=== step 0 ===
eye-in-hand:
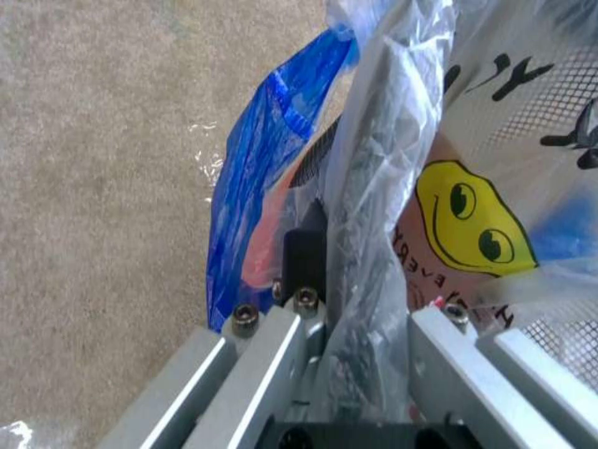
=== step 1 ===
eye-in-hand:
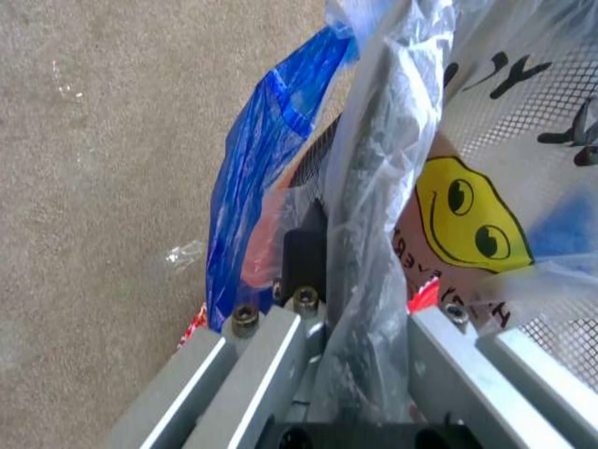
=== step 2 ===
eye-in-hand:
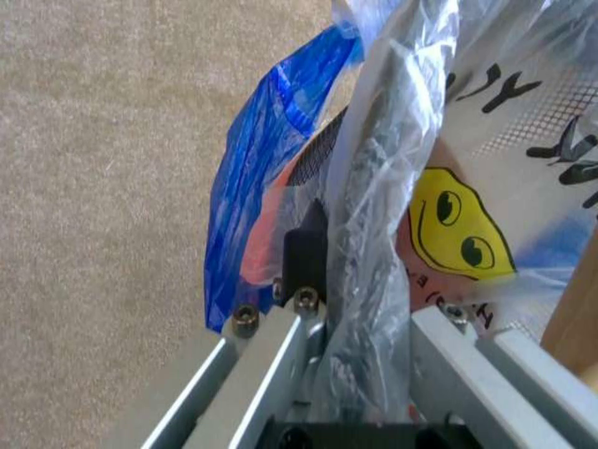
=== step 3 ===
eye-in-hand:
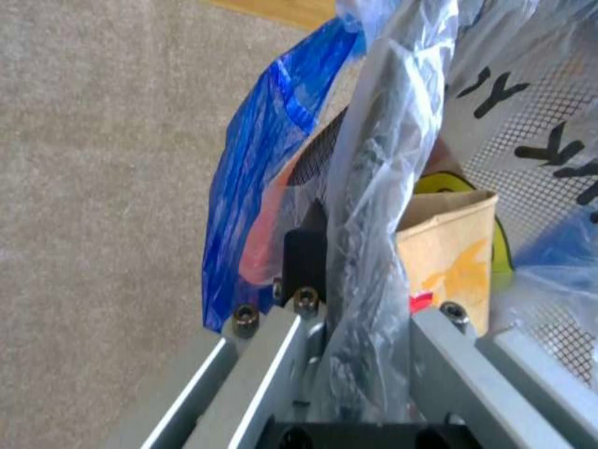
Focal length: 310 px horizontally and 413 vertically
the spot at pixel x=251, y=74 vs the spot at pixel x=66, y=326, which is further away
spot at pixel x=251, y=74
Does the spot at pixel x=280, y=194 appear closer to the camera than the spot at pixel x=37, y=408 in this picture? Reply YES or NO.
YES
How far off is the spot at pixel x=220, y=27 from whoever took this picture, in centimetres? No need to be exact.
59
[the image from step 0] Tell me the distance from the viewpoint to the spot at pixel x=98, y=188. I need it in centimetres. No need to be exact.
37
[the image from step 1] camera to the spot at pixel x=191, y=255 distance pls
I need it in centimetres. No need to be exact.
41
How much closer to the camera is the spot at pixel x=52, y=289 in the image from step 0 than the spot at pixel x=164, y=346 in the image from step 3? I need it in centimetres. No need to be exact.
6
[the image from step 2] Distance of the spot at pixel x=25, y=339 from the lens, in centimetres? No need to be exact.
31
